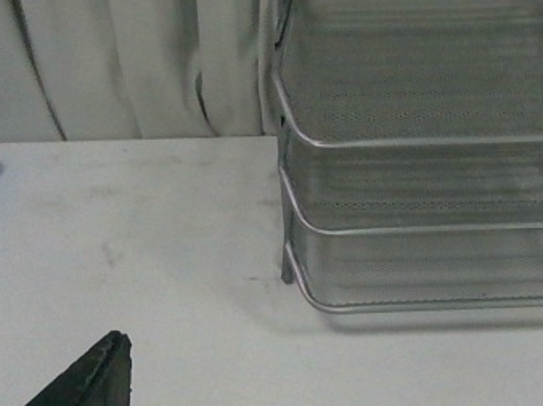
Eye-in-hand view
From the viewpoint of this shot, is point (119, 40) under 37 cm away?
No
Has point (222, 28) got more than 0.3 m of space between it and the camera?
Yes
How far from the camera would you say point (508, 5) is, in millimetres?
645 mm
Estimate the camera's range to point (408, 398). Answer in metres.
0.423 m
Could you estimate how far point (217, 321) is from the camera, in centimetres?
50.0 cm
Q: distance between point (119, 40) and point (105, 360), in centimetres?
62.7 cm
